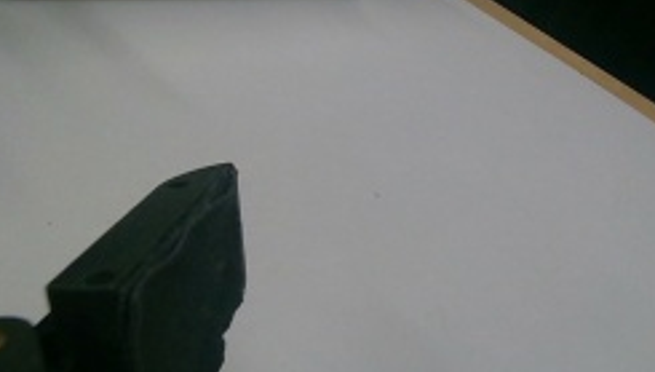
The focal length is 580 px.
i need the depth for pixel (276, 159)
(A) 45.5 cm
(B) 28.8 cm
B
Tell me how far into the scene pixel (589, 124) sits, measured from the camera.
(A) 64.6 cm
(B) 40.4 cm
B
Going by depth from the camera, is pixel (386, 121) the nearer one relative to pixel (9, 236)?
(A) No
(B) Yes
A
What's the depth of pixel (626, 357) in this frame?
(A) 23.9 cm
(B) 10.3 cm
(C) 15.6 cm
A
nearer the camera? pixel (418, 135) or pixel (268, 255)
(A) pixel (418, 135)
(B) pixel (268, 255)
B
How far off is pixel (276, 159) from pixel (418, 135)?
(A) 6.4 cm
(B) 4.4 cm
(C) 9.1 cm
C
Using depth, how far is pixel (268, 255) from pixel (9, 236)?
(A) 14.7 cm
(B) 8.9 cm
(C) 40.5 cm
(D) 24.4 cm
B
